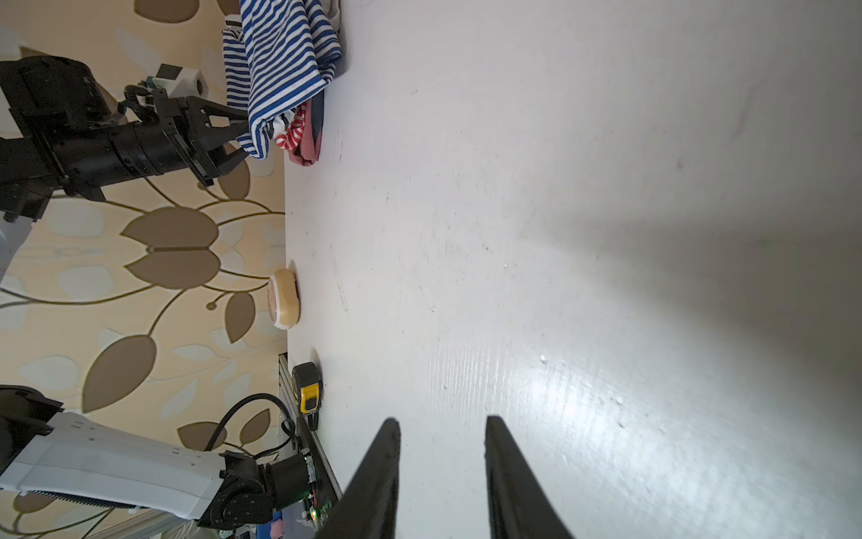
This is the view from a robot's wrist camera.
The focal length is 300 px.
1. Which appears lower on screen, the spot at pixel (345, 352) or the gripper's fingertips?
the gripper's fingertips
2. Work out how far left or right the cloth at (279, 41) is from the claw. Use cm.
17.6 centimetres left
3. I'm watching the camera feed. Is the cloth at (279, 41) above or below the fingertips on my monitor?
above
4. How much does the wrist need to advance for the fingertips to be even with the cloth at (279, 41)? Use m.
0.341 metres
